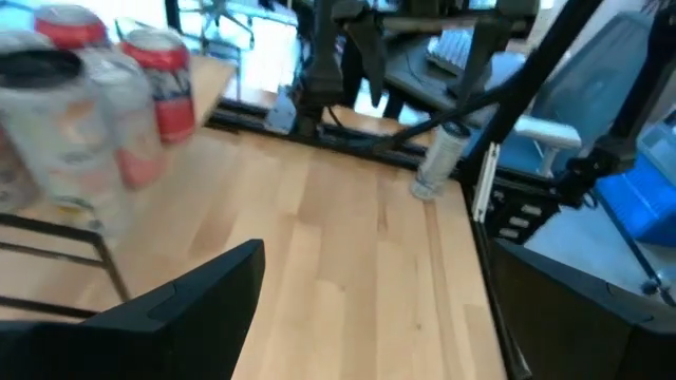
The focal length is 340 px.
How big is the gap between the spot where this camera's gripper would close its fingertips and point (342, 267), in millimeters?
429

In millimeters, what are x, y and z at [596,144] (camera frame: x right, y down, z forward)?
(519, -101, 688)

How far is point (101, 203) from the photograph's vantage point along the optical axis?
0.288 metres

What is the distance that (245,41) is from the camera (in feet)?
9.227

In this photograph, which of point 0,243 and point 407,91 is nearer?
point 0,243

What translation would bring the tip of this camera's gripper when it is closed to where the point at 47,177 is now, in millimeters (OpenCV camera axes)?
(-230, -31, 143)

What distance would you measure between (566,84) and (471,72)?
1594mm

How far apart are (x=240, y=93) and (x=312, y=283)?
47.7 cm

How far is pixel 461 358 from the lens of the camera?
471mm

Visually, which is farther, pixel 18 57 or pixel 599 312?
pixel 18 57

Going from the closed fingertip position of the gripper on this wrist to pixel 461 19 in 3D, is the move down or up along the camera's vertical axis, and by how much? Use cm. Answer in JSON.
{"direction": "up", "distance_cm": 17.8}

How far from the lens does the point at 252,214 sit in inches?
21.96

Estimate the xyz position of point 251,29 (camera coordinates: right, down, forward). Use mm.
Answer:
(-783, -1448, 2989)

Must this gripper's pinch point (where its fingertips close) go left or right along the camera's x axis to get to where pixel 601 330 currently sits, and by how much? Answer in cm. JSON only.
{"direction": "right", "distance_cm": 3.9}

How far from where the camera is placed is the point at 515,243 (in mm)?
851

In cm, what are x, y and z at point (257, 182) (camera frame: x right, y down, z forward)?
(-14.9, -2.1, 61.0)

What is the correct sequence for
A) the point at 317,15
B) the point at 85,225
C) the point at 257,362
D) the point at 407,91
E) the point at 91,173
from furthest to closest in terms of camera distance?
the point at 407,91, the point at 317,15, the point at 257,362, the point at 85,225, the point at 91,173

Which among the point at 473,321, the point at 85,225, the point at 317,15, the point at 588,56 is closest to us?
the point at 85,225

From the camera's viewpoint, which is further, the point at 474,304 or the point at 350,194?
the point at 350,194

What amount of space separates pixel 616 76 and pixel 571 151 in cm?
37.3

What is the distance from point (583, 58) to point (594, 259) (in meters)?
1.128

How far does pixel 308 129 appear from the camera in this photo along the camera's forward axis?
69.5 cm

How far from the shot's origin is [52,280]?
41.8 cm

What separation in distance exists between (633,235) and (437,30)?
2.535 meters

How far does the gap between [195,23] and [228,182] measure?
257.9 centimetres

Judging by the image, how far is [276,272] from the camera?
0.496 m

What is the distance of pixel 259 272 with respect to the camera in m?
0.103
